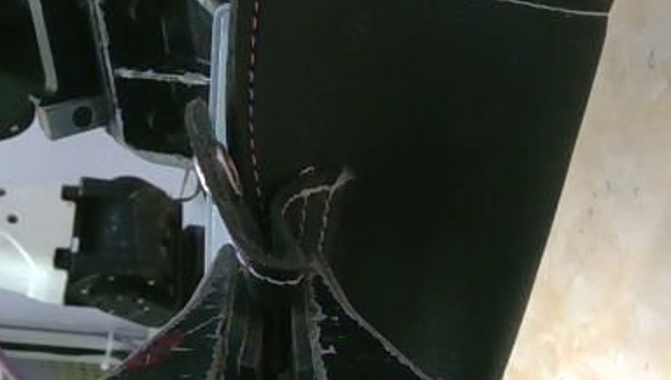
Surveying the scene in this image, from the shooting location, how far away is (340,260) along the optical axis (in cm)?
14.9

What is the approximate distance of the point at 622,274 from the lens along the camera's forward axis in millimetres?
268

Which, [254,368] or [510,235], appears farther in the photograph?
[510,235]

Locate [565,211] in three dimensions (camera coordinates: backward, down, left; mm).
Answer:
(-297, 8, -88)

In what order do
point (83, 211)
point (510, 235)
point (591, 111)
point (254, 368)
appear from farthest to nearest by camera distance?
1. point (83, 211)
2. point (591, 111)
3. point (510, 235)
4. point (254, 368)

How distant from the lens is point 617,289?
10.61 inches

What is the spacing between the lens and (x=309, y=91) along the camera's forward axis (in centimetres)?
13.4

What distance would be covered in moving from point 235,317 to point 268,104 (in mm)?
44

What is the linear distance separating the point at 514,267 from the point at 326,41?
2.59 inches

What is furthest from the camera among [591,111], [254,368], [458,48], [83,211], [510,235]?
[83,211]

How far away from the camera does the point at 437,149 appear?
0.481 ft

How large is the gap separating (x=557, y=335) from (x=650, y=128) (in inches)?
3.32

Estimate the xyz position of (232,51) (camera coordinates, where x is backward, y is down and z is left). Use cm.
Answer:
(-12.6, -2.3, 1.8)

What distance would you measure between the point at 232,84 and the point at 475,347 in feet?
0.269

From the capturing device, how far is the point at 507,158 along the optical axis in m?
0.150

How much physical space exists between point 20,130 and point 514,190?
23.7 cm

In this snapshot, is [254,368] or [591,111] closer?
[254,368]

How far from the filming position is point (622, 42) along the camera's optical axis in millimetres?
281

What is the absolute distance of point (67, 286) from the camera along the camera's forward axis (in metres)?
0.467

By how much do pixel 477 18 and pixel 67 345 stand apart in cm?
81.8

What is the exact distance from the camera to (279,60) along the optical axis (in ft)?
0.422

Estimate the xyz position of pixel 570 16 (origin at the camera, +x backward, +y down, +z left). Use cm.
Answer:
(-13.7, -3.1, -4.2)
